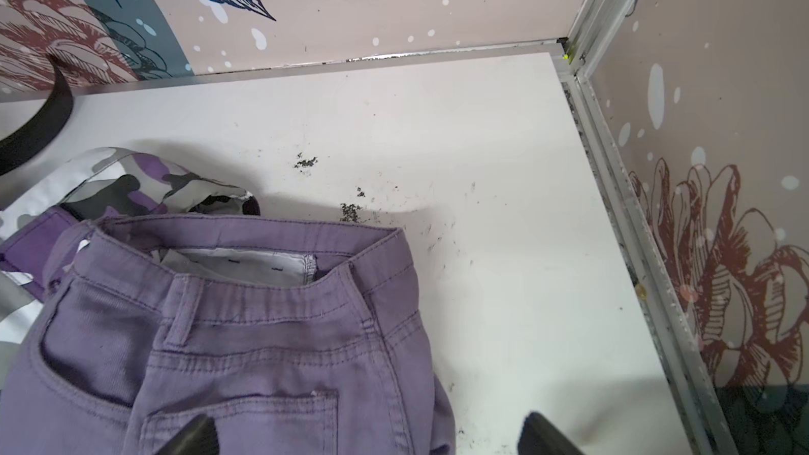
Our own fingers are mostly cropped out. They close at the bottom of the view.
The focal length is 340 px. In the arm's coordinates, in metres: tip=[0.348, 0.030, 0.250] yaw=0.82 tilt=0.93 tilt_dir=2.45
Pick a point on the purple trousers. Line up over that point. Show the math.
Purple trousers: pixel (253, 357)
Going straight down, the gripper lands at: (388, 424)
Offset right in the picture ≈ -0.102 m
Offset up in the picture ≈ 0.042 m
Picture right, in the arm's axes = (cos(yaw), sin(yaw)) = (cos(0.82), sin(0.82)) = (0.682, 0.731)
Picture up, in the arm's axes = (-sin(yaw), cos(yaw)) = (-0.731, 0.682)
Move = offset right × picture right + offset up × picture up = -0.102 × (0.682, 0.731) + 0.042 × (-0.731, 0.682) = (-0.100, -0.046) m
New position = tip + move = (0.348, 0.030) + (-0.100, -0.046) = (0.248, -0.016) m
Length of the move = √((-0.100)² + (-0.046)²) = 0.110 m
Lined up before the move (within 0.02 m)? 0.110 ≥ 0.02, so no
